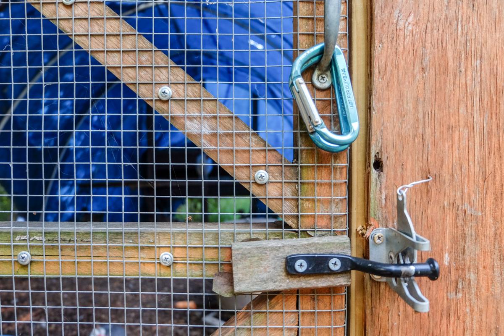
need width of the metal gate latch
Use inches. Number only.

4.7

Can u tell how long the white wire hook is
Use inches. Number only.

1.2

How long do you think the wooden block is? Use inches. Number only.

3.7

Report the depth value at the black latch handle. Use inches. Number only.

14.4

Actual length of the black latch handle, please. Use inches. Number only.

4.8

